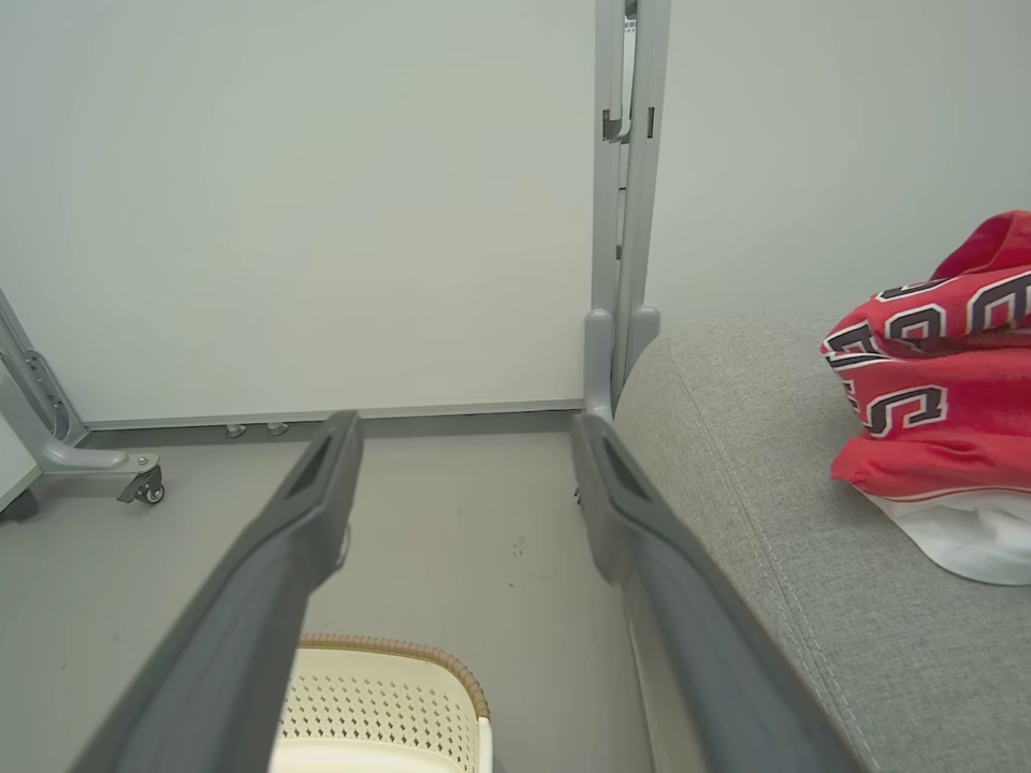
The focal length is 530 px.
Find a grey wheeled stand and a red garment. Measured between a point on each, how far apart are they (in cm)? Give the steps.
Grey wheeled stand: pixel (63, 460), depth ~ 86.5 cm
Red garment: pixel (979, 361), depth ~ 23.5 cm
Offset in the image plane ~ 89.4 cm
Depth offset = 86.5 - 23.5 = 63.0 cm
Total distance = sqrt(offset in the image plane**2 + depth offset**2) = sqrt(89.4**2 + 63.0**2) = 109.4 cm
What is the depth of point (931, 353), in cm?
26.3
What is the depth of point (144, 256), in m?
0.797
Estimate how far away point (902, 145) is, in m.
0.624
